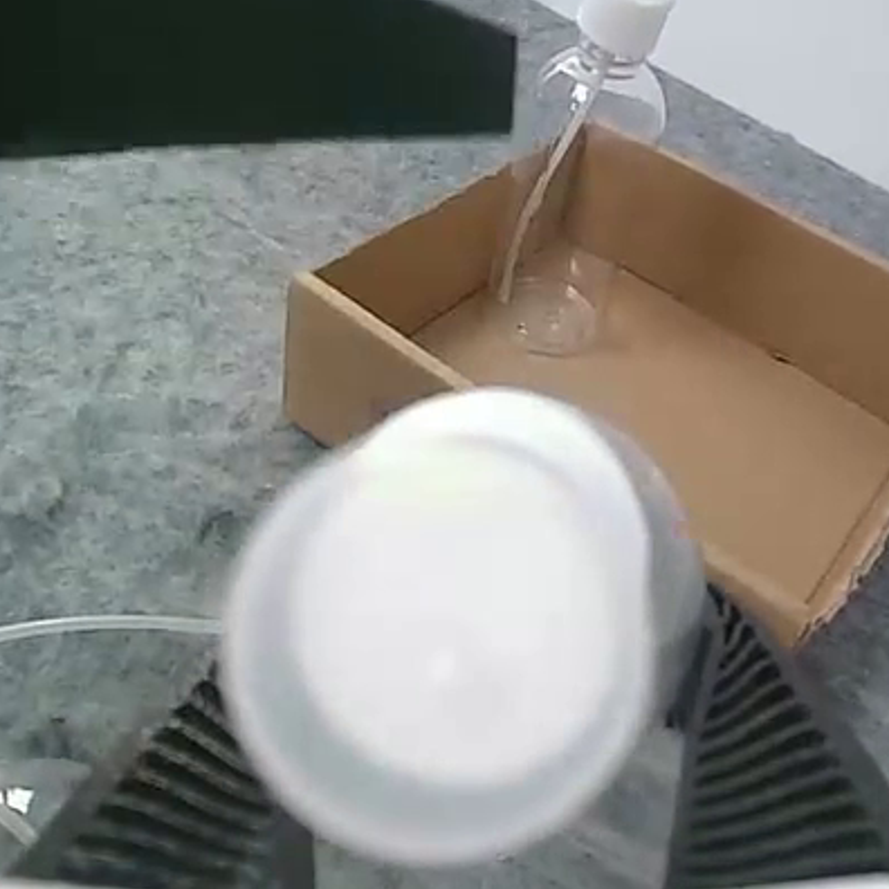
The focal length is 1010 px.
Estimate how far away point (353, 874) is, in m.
0.221
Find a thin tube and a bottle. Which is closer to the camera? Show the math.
Thin tube: at (66, 625), depth: about 23.7 cm
Bottle: at (551, 283), depth: about 36.0 cm
Depths: 23.7 < 36.0
Closer to the camera: thin tube
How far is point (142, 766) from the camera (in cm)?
9.0
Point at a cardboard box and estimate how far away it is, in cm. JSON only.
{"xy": [789, 373], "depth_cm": 36.5}
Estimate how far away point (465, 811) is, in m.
0.075
